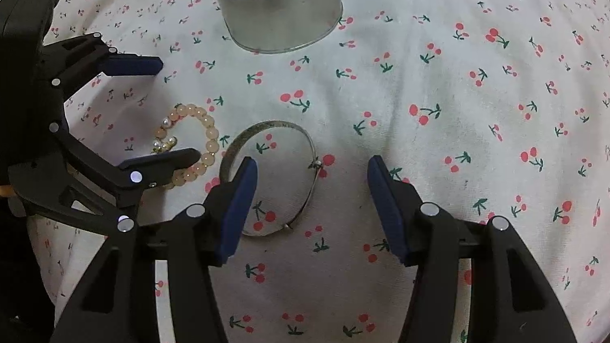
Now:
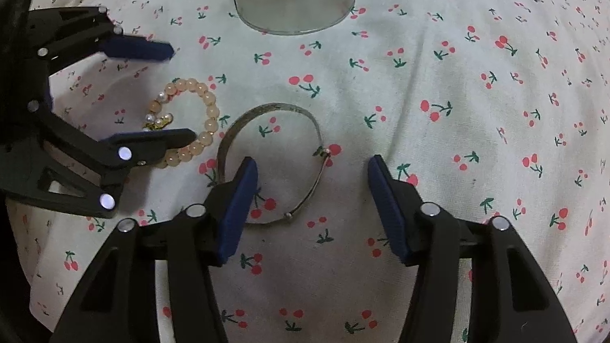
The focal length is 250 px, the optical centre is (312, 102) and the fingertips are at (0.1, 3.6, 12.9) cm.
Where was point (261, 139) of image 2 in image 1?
[258, 155]
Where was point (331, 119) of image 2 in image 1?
[322, 131]
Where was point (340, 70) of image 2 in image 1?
[328, 82]
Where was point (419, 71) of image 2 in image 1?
[406, 76]
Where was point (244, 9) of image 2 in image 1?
[236, 31]
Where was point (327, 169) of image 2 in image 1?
[322, 180]
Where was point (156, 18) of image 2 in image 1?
[155, 46]
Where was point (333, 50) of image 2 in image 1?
[321, 63]
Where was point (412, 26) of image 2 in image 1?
[398, 31]
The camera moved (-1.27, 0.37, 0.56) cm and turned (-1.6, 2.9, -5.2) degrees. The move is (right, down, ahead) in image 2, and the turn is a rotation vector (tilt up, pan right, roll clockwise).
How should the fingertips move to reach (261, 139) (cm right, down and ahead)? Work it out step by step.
In image 1: (258, 155)
Lens distortion: small
With the camera's turn undone = (258, 155) rotated by (1.6, -2.9, 5.2) degrees = (241, 143)
Parallax in x = 241 - 261 = -20 px
Pixels from centre = 241 - 312 = -71 px
Depth = (focal length * move right - pixels from centre * move ahead) / parallax = (250 * (-1.27) - (-71) * 0.56) / (-20) = (-317.5 - (-39.76)) / (-20) = -277.74 / (-20) = 13.9 cm
Right of the camera = (x - centre x) * depth / focal length = (261 - 312) * 13.9 / 250 = -2.8 cm
Down from the camera = (y - centre y) * depth / focal length = (139 - 102) * 13.9 / 250 = 2.1 cm
From the fingertips = (right, down, depth) - fingertips = (-2.8, 2.1, 13.9) - (0.1, 3.6, 12.9) = (-2.9, -1.5, 1.0) cm
Between the fingers? maybe
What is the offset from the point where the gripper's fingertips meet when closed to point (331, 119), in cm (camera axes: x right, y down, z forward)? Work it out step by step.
In image 1: (322, 131)
Lens distortion: small
With the camera's turn undone = (322, 131) rotated by (1.6, -2.9, 5.2) degrees = (307, 124)
Parallax in x = 307 - 331 = -24 px
Pixels from centre = 307 - 312 = -5 px
Depth = (focal length * move right - pixels from centre * move ahead) / parallax = (250 * (-1.27) - (-5) * 0.56) / (-24) = (-317.5 - (-2.8)) / (-24) = -314.7 / (-24) = 13.1 cm
Right of the camera = (x - centre x) * depth / focal length = (331 - 312) * 13.1 / 250 = 1.0 cm
Down from the camera = (y - centre y) * depth / focal length = (119 - 102) * 13.1 / 250 = 0.9 cm
From the fingertips = (right, down, depth) - fingertips = (1.0, 0.9, 13.1) - (0.1, 3.6, 12.9) = (0.9, -2.7, 0.2) cm
Between the fingers? no
